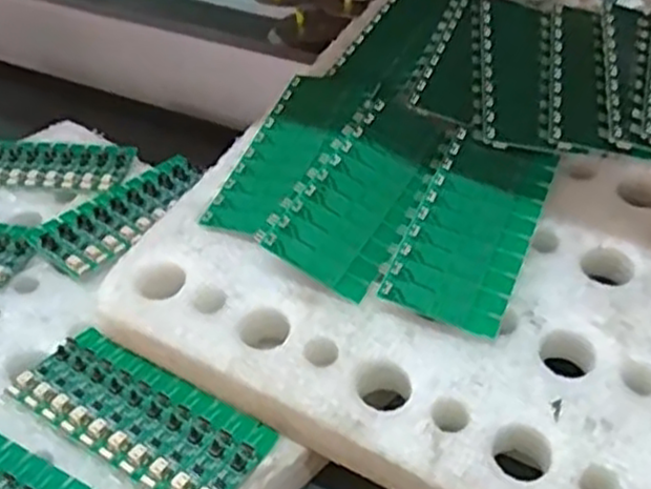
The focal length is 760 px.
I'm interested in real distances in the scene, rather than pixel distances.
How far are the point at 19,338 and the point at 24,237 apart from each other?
95 mm

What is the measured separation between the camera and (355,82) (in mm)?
518

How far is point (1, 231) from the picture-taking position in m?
0.516

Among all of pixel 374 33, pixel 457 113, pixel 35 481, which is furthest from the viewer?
pixel 374 33

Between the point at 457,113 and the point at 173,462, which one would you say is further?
the point at 457,113

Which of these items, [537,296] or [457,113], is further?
[457,113]

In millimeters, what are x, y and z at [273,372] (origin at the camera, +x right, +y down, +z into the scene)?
(-26, 64, 380)

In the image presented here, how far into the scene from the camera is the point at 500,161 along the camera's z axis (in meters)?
0.454

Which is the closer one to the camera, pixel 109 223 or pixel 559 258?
pixel 559 258

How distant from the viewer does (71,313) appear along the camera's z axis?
0.455m

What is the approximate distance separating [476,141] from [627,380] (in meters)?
0.168

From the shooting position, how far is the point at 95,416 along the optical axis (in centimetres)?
38.7

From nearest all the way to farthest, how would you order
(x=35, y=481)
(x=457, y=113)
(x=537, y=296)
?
(x=35, y=481), (x=537, y=296), (x=457, y=113)

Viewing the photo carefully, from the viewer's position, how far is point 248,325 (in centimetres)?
40.1

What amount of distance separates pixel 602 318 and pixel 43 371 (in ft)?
0.975

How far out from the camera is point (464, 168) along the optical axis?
45.0 cm

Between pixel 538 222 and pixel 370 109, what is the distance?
0.419 feet

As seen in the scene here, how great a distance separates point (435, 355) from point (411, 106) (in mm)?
177

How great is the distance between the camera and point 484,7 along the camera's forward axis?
0.537 meters

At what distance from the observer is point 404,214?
43.3 cm

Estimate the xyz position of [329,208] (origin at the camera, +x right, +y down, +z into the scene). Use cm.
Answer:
(0.2, -2.0, 43.4)

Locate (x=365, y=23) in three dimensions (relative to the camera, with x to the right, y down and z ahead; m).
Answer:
(0.030, -0.167, 0.583)
